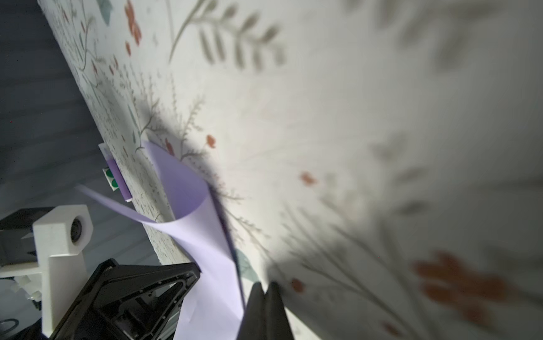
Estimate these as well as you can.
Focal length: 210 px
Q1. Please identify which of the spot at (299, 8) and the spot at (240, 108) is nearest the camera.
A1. the spot at (299, 8)

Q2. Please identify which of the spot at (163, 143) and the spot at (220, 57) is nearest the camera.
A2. the spot at (220, 57)

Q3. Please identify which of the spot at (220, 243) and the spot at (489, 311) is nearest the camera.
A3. the spot at (489, 311)

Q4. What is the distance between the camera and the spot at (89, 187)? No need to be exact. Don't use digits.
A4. fifty-two centimetres

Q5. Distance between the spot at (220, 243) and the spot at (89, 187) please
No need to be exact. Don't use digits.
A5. sixty centimetres

